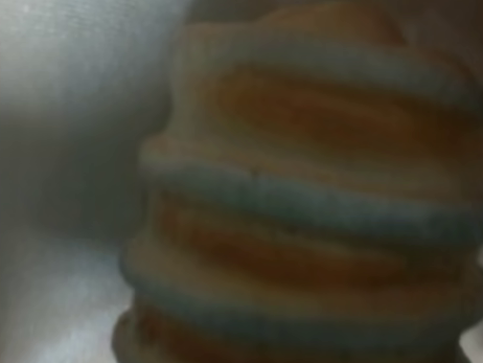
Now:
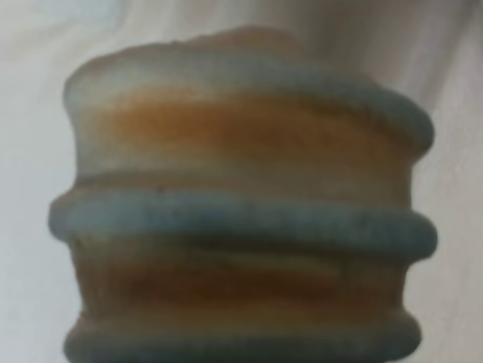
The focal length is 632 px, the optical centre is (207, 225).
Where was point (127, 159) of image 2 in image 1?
moved
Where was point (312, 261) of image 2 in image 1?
moved
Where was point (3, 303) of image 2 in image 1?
out of view
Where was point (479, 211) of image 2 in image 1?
out of view
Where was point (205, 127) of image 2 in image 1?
moved
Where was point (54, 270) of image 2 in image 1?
out of view
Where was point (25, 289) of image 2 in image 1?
out of view
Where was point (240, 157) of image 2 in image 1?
moved
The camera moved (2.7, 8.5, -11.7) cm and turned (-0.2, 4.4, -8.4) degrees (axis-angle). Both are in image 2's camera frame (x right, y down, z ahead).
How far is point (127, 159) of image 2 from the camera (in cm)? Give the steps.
Same point in image 1: it moved, so can't triangulate
Estimated depth ≈ 9.0 cm
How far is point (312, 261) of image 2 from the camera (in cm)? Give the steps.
Same point in image 1: it moved, so can't triangulate
Estimated depth ≈ 8.7 cm
